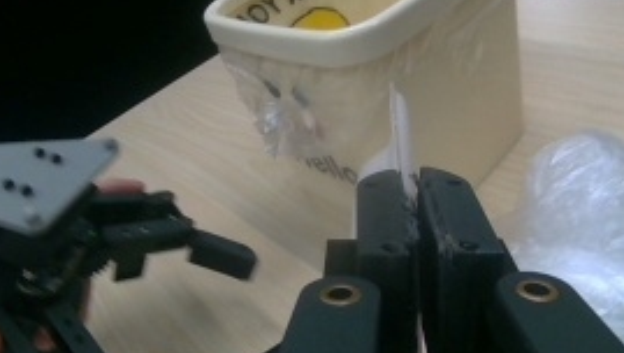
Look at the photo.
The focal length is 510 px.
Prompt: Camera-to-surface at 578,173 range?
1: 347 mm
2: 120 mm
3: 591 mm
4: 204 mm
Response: 4

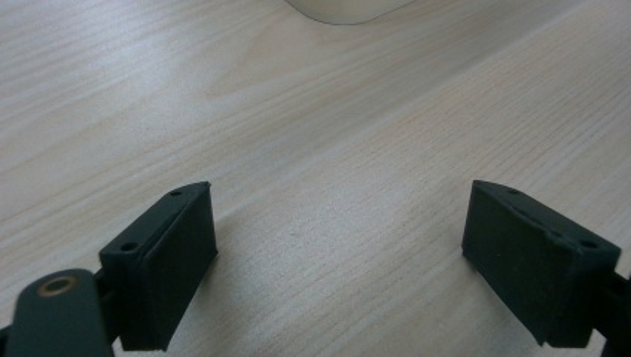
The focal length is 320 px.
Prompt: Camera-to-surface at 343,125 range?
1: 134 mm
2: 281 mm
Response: 1

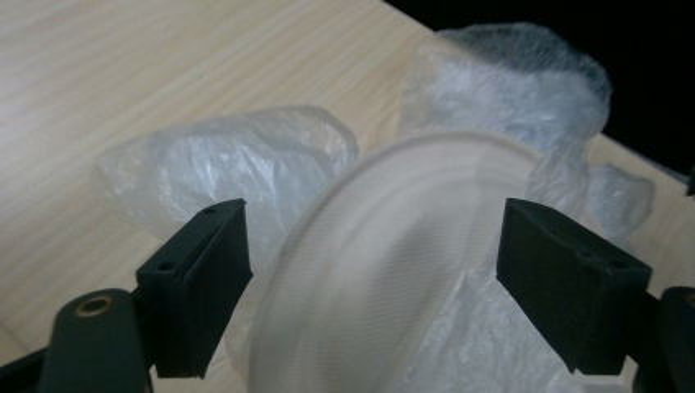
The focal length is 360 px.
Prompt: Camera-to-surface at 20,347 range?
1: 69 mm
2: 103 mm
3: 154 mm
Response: 3

